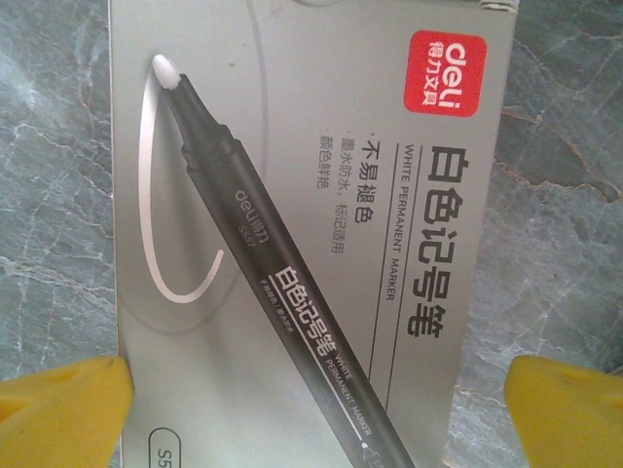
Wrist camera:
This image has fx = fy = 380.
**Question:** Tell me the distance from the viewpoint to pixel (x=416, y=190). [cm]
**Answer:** 9.2

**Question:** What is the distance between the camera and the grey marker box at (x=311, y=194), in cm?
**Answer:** 9.1

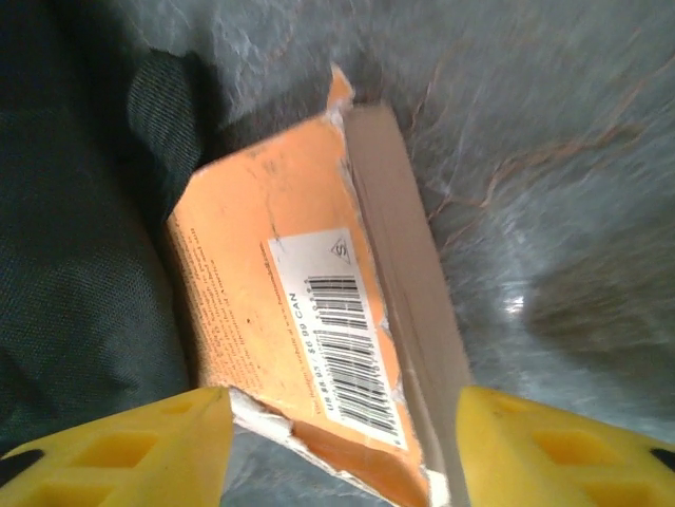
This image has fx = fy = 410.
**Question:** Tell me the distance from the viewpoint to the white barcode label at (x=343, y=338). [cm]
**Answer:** 10.3

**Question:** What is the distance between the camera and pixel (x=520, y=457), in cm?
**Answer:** 6.2

